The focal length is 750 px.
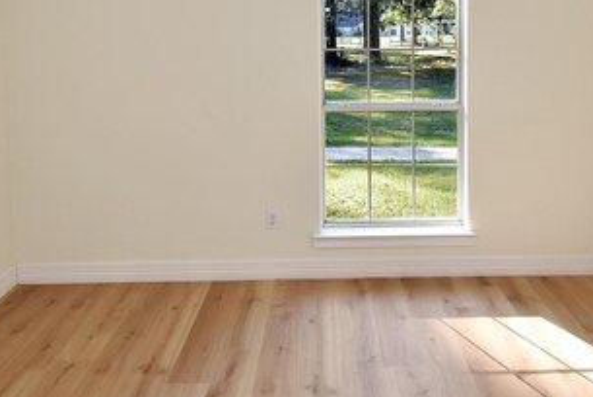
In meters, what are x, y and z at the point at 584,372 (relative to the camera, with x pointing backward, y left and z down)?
(-3.20, -1.22, 0.73)

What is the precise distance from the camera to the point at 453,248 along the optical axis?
451 centimetres

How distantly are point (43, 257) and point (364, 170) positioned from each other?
6.46ft

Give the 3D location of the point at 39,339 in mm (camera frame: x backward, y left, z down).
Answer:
(-3695, 1224, 665)

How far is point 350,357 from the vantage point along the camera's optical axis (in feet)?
11.2

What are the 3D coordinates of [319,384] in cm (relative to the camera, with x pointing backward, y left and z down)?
(-315, -10, 76)

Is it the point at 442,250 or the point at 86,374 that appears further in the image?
the point at 442,250

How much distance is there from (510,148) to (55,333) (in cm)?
268

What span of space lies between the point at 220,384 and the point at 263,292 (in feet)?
3.78

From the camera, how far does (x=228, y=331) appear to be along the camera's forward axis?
3.74 m

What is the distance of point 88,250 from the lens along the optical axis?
14.8 ft

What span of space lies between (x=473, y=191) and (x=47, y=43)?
2618 millimetres

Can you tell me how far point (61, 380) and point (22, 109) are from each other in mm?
1792

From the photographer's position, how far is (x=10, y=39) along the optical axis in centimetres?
429

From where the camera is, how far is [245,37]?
14.1 ft

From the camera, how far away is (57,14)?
14.0 ft

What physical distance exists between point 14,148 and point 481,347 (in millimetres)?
2816

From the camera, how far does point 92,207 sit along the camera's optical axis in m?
4.45

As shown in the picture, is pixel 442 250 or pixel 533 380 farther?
pixel 442 250

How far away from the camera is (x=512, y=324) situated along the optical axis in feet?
12.3
